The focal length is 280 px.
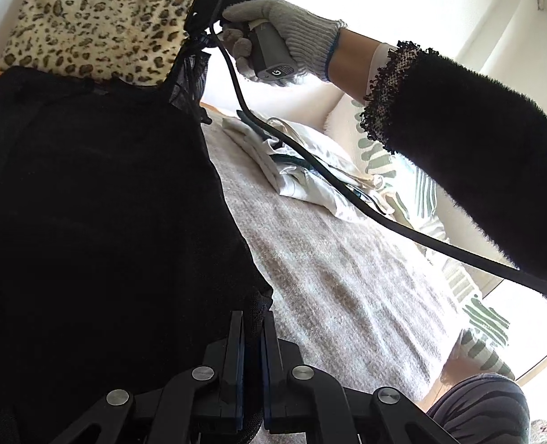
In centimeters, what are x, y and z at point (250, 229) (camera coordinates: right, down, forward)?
(-2.2, 0.7, 26.5)

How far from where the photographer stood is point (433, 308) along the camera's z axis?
0.387 m

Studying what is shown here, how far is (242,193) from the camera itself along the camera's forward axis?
0.313 metres

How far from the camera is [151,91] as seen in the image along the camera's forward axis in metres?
0.399

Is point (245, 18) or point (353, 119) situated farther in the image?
point (353, 119)

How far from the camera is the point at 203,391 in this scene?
0.065m

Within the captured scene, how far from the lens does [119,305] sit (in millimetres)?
126

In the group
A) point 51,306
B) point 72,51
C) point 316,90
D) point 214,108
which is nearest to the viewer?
point 51,306

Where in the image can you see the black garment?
(68,219)

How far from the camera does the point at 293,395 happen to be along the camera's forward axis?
0.223 feet

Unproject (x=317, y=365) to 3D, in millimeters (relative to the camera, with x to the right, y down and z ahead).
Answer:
(34, 102, 179)

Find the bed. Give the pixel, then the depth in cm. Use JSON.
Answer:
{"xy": [347, 273], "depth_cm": 30.7}

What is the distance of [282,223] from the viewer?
1.035ft

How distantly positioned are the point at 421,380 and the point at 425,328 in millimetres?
112

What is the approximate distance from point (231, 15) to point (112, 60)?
11.24 inches

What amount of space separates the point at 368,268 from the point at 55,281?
34.4cm

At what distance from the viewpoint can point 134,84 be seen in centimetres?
41.8

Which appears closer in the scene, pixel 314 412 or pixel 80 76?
pixel 314 412

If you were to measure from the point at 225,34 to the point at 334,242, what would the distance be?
11.30 inches
